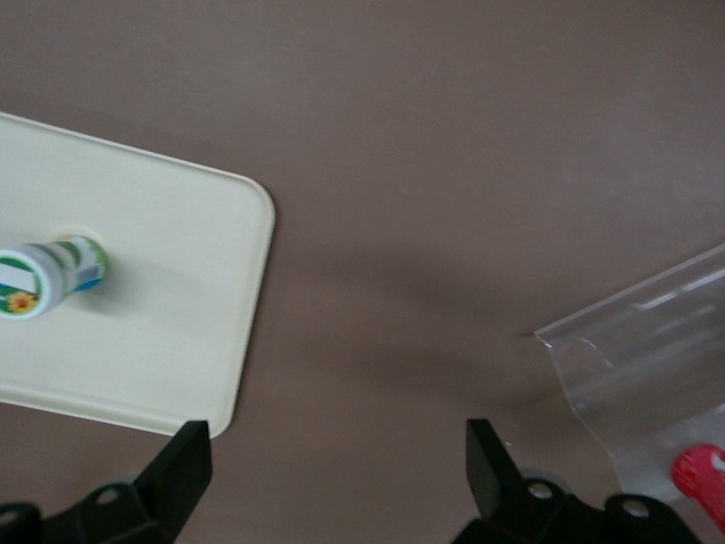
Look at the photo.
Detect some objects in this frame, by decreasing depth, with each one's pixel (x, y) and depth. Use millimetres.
1. clear plastic container: [642, 367], 453 mm
2. white tray: [160, 345], 420 mm
3. white plastic bottle: [35, 279], 316 mm

